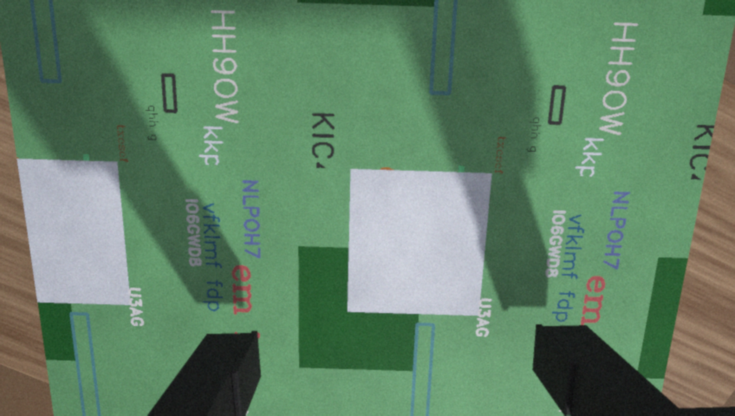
In the camera picture, the jaws need to travel toward the book at <357, 191> by going up.
In the camera picture, the jaws need to travel toward the spot at <561, 275> by going up.
In the camera picture, the jaws need to travel toward the spot at <164, 18> by going up.
In the camera picture, the jaws need to travel toward the spot at <516, 126> by going up.
